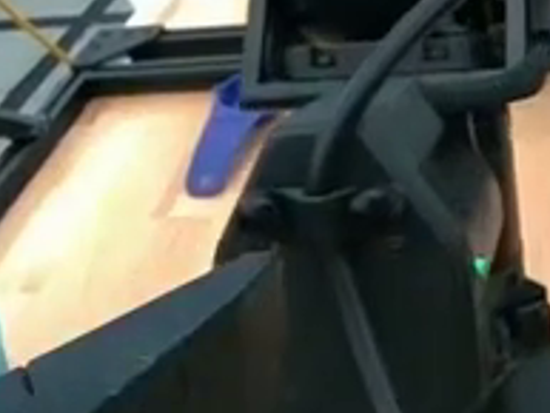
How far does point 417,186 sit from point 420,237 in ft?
0.041

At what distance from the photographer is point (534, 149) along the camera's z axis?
2.032 feet

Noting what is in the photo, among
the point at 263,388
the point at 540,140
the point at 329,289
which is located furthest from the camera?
the point at 540,140

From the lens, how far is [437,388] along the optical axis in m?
0.204

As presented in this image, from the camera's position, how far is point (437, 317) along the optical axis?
0.200 m

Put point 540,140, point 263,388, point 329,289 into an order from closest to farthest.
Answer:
1. point 263,388
2. point 329,289
3. point 540,140

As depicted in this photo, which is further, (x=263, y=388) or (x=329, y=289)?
(x=329, y=289)

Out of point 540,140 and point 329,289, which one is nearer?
point 329,289

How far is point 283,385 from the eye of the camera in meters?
0.213

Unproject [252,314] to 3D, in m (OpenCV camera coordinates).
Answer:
(-0.002, 0.011, 0.101)

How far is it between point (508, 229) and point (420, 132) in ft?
0.264

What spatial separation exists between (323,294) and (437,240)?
1.05 inches

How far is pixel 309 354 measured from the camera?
20.8 centimetres

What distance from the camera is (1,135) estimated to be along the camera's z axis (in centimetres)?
76.3

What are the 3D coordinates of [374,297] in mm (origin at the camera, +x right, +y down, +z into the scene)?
(22, 20, 200)

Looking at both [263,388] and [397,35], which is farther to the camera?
[397,35]

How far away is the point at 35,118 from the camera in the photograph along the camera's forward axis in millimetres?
767

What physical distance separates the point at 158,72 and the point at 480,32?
0.574m

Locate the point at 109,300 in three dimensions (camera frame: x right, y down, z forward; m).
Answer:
(-0.096, 0.057, 0.618)

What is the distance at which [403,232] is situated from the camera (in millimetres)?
197

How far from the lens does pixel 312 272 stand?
0.201 metres

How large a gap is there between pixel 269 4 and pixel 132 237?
1.363 ft

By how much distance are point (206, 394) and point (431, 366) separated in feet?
0.392
